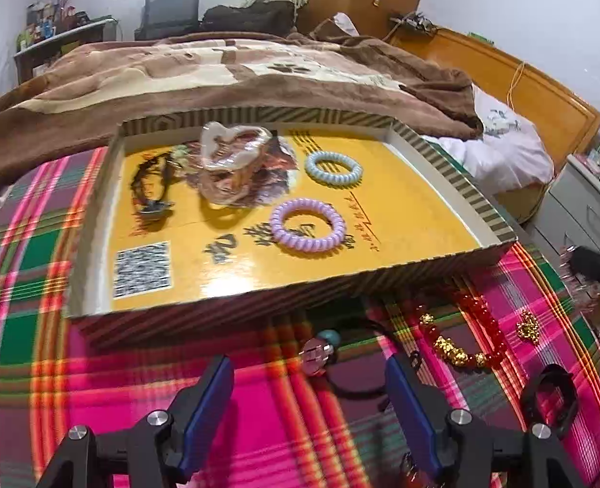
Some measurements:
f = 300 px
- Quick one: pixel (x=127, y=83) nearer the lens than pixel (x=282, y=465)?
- No
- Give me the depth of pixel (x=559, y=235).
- 28.6 in
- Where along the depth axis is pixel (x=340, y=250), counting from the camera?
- 8.0 in
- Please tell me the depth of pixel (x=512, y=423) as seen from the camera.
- 5.0 in
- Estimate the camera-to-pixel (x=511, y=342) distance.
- 6.8 in
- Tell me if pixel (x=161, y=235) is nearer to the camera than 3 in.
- No
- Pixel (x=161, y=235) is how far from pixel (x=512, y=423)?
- 10.6 in
